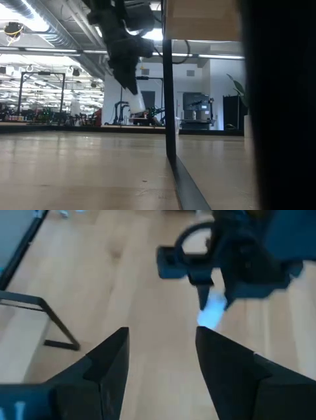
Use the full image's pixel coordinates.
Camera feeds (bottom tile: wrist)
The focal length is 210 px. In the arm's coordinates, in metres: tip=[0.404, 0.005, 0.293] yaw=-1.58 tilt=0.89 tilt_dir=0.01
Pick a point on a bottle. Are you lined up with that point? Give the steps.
Bottle: pixel (213, 310)
Going straight down, the gripper lands at: (155, 396)
Error right in the picture: about 0.083 m
Error up in the picture: about 0.104 m
Picture right, in the arm's axes = (cos(yaw), sin(yaw)) = (cos(-1.58), sin(-1.58)) = (-0.009, -1.000)
Picture up, in the arm's axes = (-sin(yaw), cos(yaw)) = (1.000, -0.009)
Move = error right * picture right + error up * picture up = 0.083 * (-0.009, -1.000) + 0.104 * (1.000, -0.009) = (0.103, -0.084) m
Goal = tip + move = (0.404, 0.005) + (0.103, -0.084) = (0.507, -0.079) m
Distance to move = sqrt(0.103^2 + (-0.084)^2) = 0.133 m
Lined up (within 0.02 m)? 0.133 >= 0.02, so no
